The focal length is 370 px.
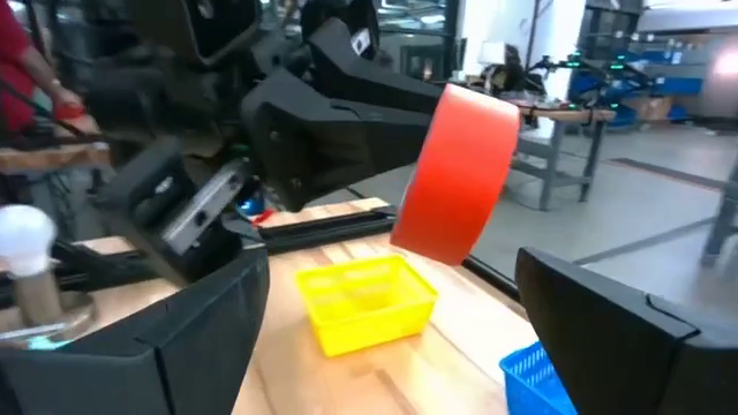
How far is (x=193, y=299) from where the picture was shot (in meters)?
0.074

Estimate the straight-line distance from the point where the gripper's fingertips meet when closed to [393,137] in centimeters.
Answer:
6.1

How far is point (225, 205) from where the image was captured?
0.499 ft

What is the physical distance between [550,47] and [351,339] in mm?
4907

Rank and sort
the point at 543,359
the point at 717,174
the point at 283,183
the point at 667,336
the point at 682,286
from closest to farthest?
the point at 667,336
the point at 283,183
the point at 543,359
the point at 682,286
the point at 717,174

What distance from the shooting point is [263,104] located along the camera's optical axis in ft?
0.474

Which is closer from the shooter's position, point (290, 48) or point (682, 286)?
point (290, 48)

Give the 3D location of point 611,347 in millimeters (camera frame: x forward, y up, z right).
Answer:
(73, -28, 48)

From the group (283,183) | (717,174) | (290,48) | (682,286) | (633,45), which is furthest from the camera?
(633,45)

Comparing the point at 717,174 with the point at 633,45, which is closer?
the point at 717,174

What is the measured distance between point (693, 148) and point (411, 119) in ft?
20.461

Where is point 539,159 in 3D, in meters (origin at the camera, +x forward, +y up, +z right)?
(3.794, 0.458, 1.751)

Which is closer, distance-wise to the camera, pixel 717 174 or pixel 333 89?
pixel 333 89

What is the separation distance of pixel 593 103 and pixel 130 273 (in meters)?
4.105

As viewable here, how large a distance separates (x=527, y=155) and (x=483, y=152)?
3.903m

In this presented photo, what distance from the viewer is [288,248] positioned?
64.7 cm

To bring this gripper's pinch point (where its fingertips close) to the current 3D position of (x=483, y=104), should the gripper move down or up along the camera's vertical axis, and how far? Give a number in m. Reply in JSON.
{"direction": "up", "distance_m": 0.050}

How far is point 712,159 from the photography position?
434.7 cm

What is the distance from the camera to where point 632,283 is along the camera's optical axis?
2.139 metres

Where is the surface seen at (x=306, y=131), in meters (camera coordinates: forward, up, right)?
(0.159, 0.031, -0.026)

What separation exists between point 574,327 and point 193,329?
0.079 meters

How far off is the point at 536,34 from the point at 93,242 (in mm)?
4892

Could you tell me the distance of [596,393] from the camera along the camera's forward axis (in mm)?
77

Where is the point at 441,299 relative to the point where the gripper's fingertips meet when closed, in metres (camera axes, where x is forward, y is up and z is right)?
(0.417, -0.114, 0.094)

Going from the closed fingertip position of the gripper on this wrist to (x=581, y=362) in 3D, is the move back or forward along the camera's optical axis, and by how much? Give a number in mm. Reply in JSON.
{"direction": "back", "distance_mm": 28}

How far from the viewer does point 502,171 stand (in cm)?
11.2

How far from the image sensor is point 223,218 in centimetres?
15.7
